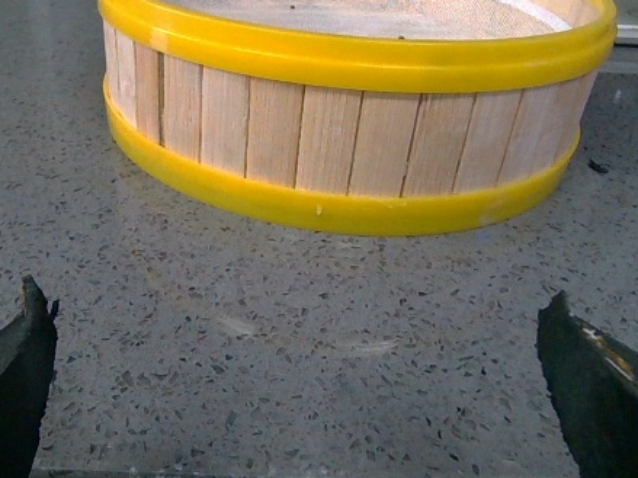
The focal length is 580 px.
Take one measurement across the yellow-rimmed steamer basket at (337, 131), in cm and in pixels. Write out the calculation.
True size ≈ 17.9 cm
Edge pixels: (106, 59), (583, 107)
Size in pixels = sqrt((583 - 106)^2 + (107 - 59)^2) = 479 px
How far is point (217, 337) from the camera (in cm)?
15.6
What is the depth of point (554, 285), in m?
0.18
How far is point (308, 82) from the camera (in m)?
0.17
